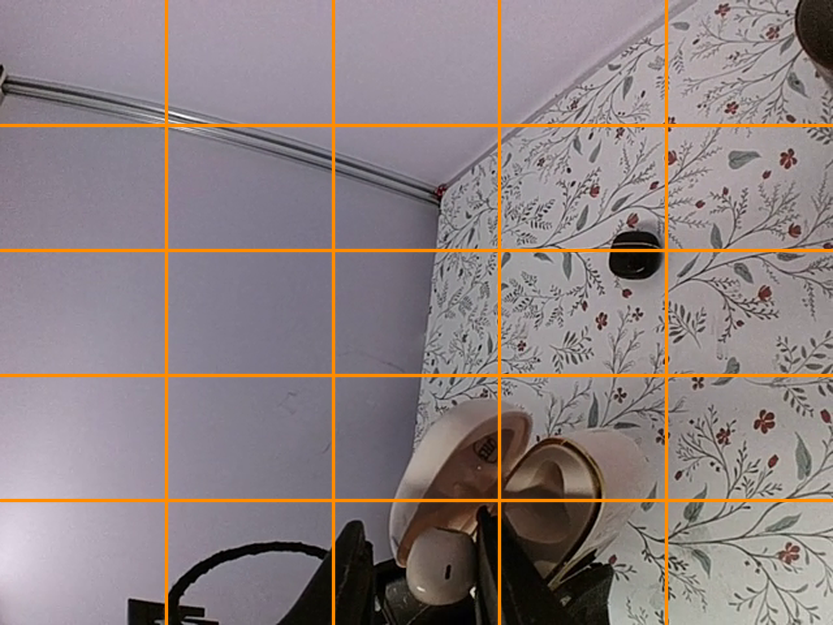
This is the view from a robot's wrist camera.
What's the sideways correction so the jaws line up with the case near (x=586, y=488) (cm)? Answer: 3.0 centimetres right
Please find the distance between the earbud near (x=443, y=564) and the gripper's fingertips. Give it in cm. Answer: about 1.3 centimetres
